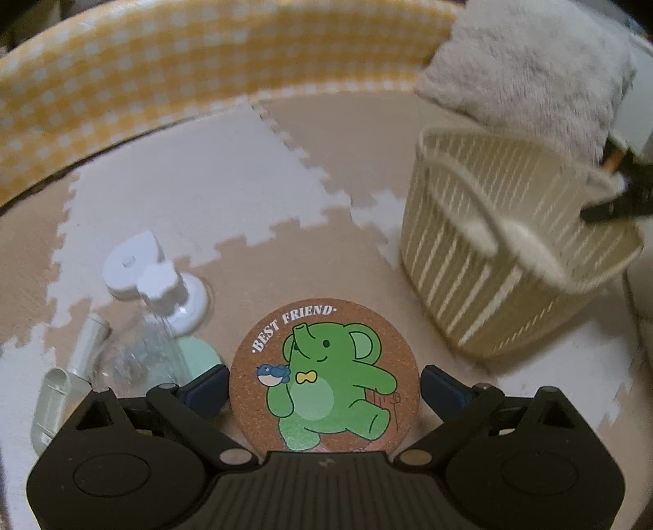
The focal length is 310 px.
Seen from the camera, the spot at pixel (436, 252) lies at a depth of 6.3 inches.
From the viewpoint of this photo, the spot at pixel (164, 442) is 2.4 inches away.
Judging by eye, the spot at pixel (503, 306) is 4.9 inches from the camera.
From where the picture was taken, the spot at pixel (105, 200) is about 10.2 inches away.
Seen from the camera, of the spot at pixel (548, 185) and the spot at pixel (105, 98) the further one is the spot at pixel (105, 98).
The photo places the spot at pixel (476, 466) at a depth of 2.1 inches.
